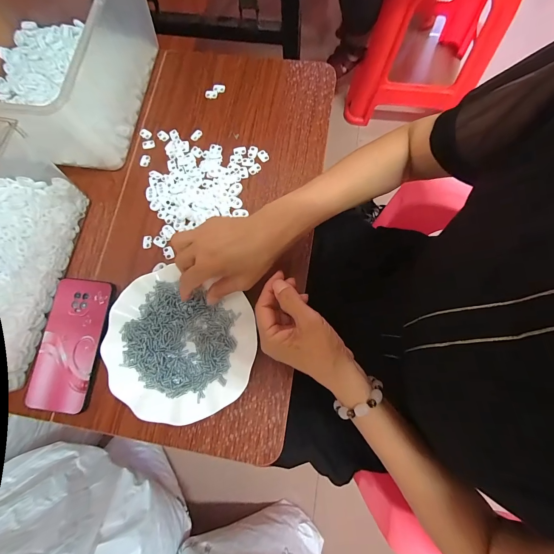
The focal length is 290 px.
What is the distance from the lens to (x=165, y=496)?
0.636 m

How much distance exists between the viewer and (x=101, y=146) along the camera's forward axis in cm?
38.9

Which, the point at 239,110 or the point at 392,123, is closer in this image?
the point at 239,110

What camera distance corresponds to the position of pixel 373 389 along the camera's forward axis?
278 millimetres

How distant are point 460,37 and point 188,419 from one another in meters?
1.409

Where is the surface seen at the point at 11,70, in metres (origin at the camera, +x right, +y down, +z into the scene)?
(-0.432, -0.336, 0.471)

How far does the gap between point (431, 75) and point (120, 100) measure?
1261 mm

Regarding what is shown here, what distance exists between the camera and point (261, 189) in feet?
1.367

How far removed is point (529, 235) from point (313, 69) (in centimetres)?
41.2

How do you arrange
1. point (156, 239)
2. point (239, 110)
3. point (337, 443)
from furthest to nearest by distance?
1. point (337, 443)
2. point (239, 110)
3. point (156, 239)

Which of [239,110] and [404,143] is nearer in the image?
[404,143]

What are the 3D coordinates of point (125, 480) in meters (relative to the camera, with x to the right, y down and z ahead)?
(-0.304, 0.409, 0.582)

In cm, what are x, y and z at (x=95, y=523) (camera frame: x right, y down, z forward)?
(-30.8, 41.8, 49.1)

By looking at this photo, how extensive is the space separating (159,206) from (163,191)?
0.074ft

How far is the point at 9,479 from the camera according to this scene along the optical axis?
1.643ft

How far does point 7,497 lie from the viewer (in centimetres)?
48.1

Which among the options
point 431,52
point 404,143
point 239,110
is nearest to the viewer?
point 404,143

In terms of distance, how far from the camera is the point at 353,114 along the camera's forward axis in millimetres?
1007

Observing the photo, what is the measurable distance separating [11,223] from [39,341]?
170mm

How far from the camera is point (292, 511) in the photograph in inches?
28.89

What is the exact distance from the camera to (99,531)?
49.8cm

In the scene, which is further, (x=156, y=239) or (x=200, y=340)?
(x=156, y=239)

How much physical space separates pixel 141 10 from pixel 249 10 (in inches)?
7.14
